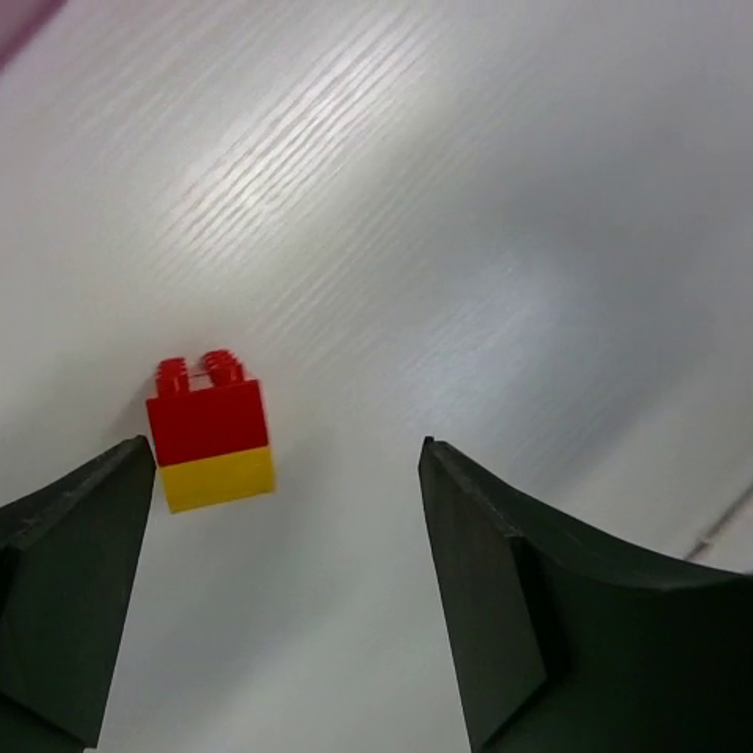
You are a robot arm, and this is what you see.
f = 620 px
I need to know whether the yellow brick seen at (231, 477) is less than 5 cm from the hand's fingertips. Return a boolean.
True
